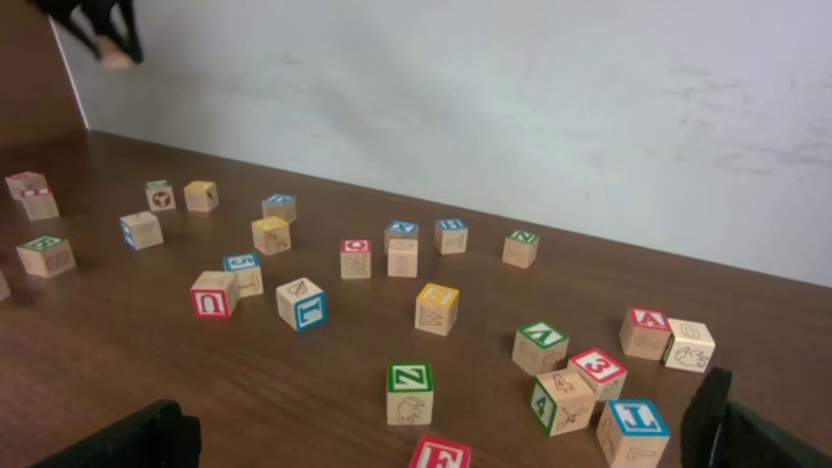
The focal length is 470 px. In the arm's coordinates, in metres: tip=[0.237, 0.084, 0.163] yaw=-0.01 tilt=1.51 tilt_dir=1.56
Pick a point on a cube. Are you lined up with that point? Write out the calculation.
Cube: at (634, 434)
Going straight down, the gripper lands: below the image
Gap right in the image ≈ 0.136 m
Gap up in the image ≈ 0.134 m
Image right, in the arm's axes = (cos(yaw), sin(yaw)) = (cos(-0.01), sin(-0.01)) = (1.000, -0.010)
Image up, in the arm's axes = (-sin(yaw), cos(yaw)) = (0.010, 1.000)
Move = gap right · image right + gap up · image up = 0.136 · (1.000, -0.010) + 0.134 · (0.010, 1.000) = (0.137, 0.133) m
Goal = tip + move = (0.237, 0.084) + (0.137, 0.133) = (0.374, 0.217) m
Distance to move = √(0.137² + 0.133²) = 0.191 m
Lined up (within 0.02 m)? 0.191 ≥ 0.02, so no
